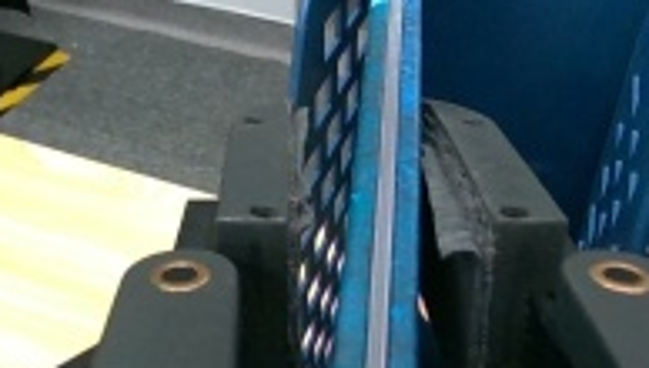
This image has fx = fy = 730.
(1) The spot at pixel (8,85) and the spot at pixel (560,68): which is further from the camera?
Solution: the spot at pixel (8,85)
(2) Which one is less deep in the scene, the spot at pixel (48,5) or the spot at pixel (523,292)?
Solution: the spot at pixel (523,292)
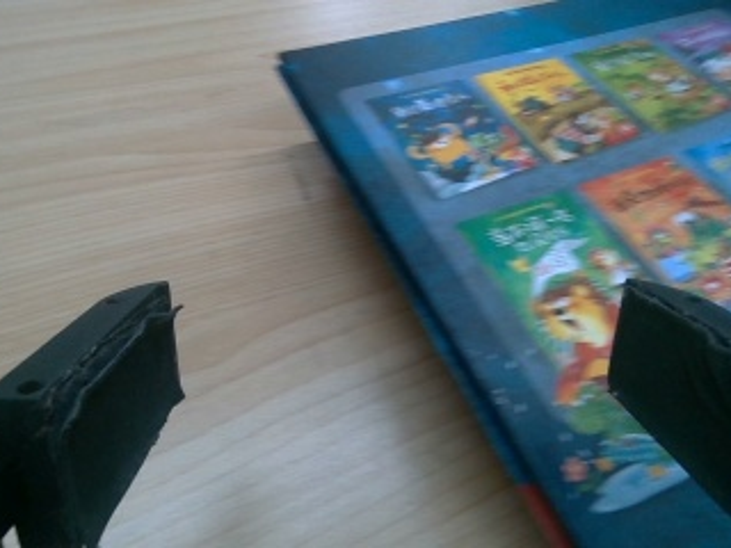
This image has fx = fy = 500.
(3) The spot at pixel (90,115) and the spot at pixel (60,316): which is further from the camera?
Solution: the spot at pixel (90,115)
(4) Which one is less deep in the scene, the spot at pixel (119,117) or the spot at pixel (35,300)?
Solution: the spot at pixel (35,300)
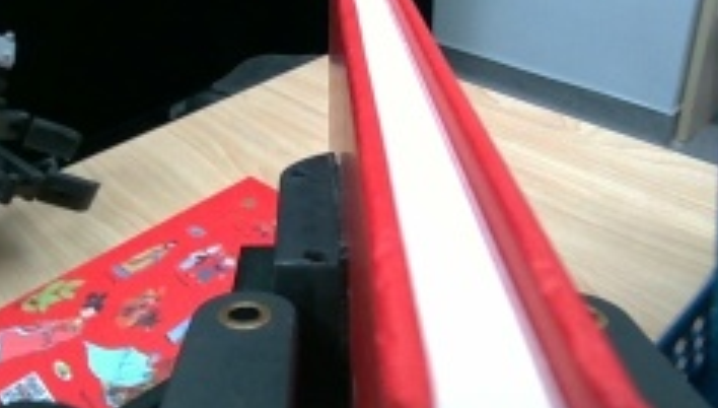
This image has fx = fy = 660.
(5) The spot at pixel (80,315) and the spot at pixel (558,56): which is further from the camera?
Solution: the spot at pixel (558,56)
(6) Which one is less deep in the scene, the spot at pixel (211,318) or the spot at pixel (104,302)?
Solution: the spot at pixel (211,318)
